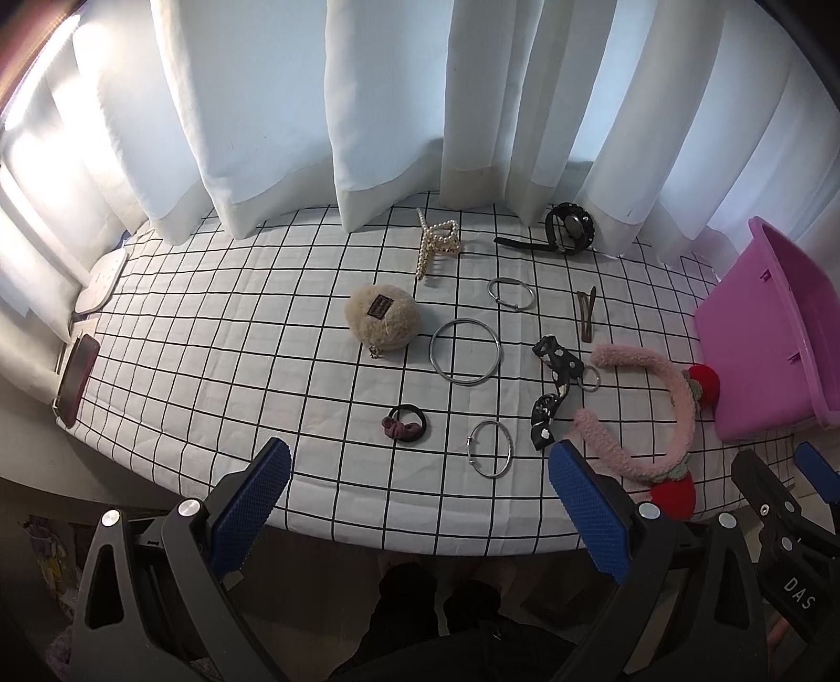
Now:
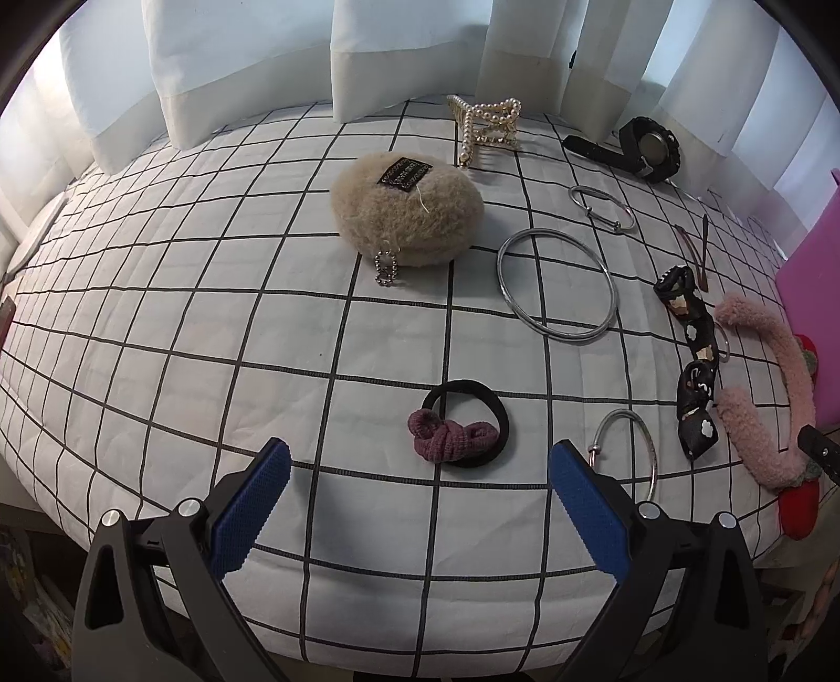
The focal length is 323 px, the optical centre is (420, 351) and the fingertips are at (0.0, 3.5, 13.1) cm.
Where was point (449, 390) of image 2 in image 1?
[401, 408]
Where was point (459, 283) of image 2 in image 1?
[410, 356]
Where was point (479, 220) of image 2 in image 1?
[417, 327]
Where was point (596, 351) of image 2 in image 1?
[480, 389]
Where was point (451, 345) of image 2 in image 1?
[403, 388]
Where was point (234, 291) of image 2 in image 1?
[299, 358]
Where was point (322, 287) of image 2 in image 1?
[344, 358]
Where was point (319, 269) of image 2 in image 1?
[342, 349]
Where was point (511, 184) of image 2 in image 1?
[449, 285]
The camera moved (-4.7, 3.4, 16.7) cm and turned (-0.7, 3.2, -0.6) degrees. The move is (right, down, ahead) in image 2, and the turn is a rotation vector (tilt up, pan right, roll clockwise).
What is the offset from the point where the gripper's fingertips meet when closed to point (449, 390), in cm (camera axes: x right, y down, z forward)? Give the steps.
Same point in image 1: (401, 408)
Lens distortion: small
Without the rotation = (401, 408) rotated by (0.7, -3.2, 0.6) degrees = (382, 404)
Parallax in x = 382 − 449 = -67 px
Pixels from centre = 382 − 420 = -38 px
Depth = (focal length × move right − pixels from centre × move ahead) / parallax = (323 × (-4.7) − (-38) × 16.7) / (-67) = (-1518.1 − (-634.6)) / (-67) = -883.5 / (-67) = 13.2 cm
Right of the camera = (x − centre x) × depth / focal length = (449 − 420) × 13.2 / 323 = 1.2 cm
Down from the camera = (y − centre y) × depth / focal length = (390 − 351) × 13.2 / 323 = 1.6 cm
Offset = (right, down, depth) − fingertips = (1.2, 1.6, 13.2) − (0.0, 3.5, 13.1) = (1.2, -1.9, 0.1) cm
Between the fingers? maybe
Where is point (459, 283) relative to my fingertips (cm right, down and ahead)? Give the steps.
Same point in image 1: (410, 356)
Lens distortion: small
Without the rotation = (410, 356) rotated by (0.7, -3.2, 0.6) degrees = (392, 352)
Parallax in y = 352 − 283 = 69 px
Pixels from centre = 352 − 351 = 1 px
Depth = (focal length × move down − pixels from centre × move ahead) / parallax = (323 × 3.4 − 1 × 16.7) / 69 = (1098.2 − 16.7) / 69 = 1081.5 / 69 = 15.7 cm
Right of the camera = (x − centre x) × depth / focal length = (459 − 420) × 15.7 / 323 = 1.9 cm
Down from the camera = (y − centre y) × depth / focal length = (283 − 351) × 15.7 / 323 = -3.3 cm
Offset = (right, down, depth) − fingertips = (1.9, -3.3, 15.7) − (0.0, 3.5, 13.1) = (1.9, -6.8, 2.6) cm
Between the fingers? no
